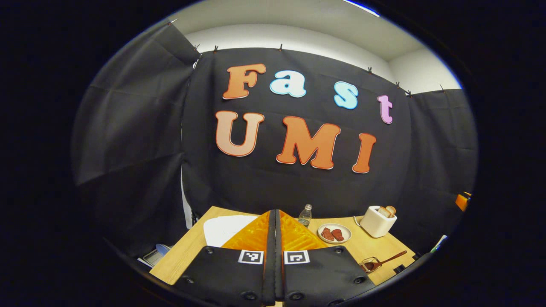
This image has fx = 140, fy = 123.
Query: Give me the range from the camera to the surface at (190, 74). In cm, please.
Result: 68.3
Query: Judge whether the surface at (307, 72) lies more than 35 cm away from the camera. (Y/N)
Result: Y
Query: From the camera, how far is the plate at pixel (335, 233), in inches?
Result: 22.3
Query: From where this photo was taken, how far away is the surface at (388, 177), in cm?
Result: 76.9
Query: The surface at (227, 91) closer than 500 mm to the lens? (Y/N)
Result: N
